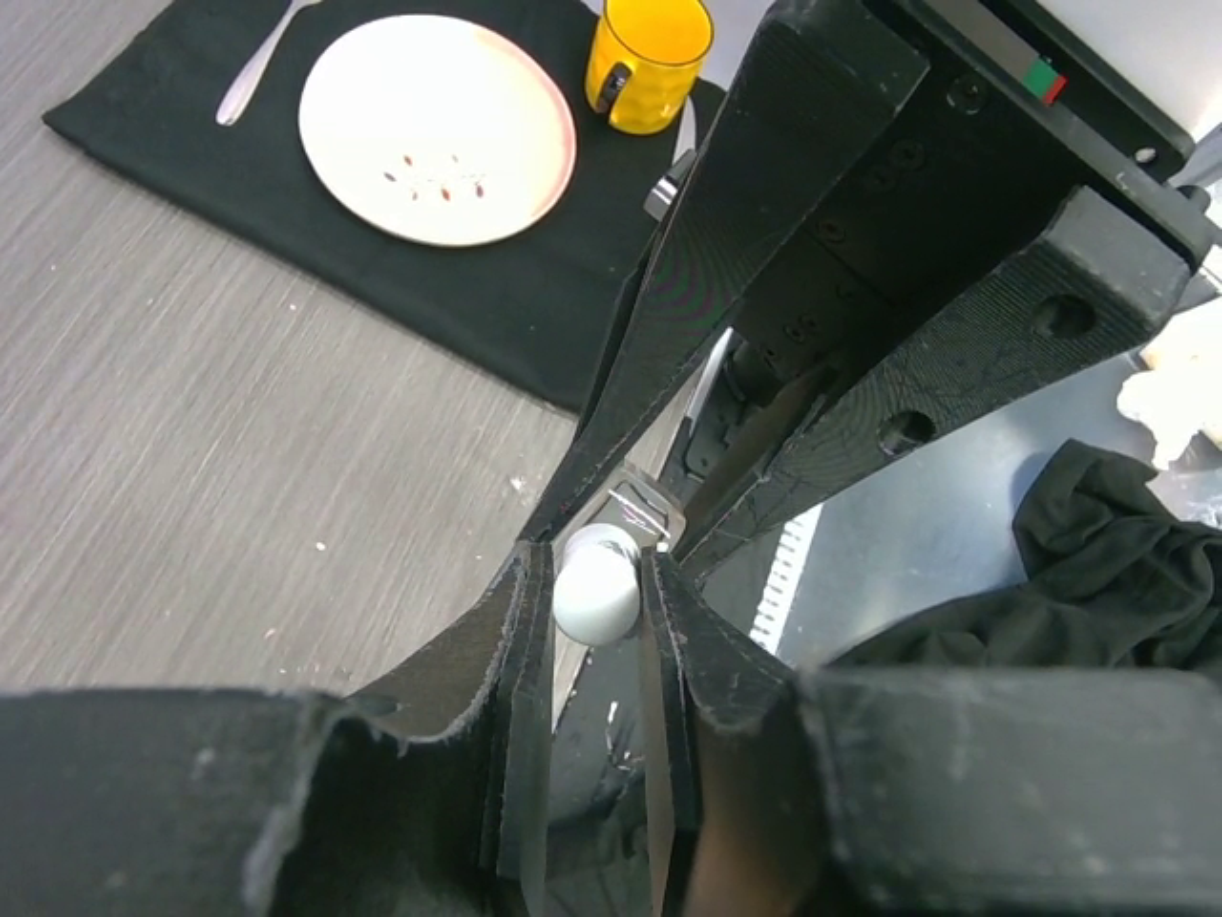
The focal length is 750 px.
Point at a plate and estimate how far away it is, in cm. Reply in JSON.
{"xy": [440, 134], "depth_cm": 58.0}
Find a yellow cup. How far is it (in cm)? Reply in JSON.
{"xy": [652, 42], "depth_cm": 56.2}
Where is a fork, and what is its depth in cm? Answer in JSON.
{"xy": [243, 86], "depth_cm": 55.5}
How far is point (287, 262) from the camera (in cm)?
53.5
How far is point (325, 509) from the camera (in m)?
0.495
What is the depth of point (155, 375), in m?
0.492
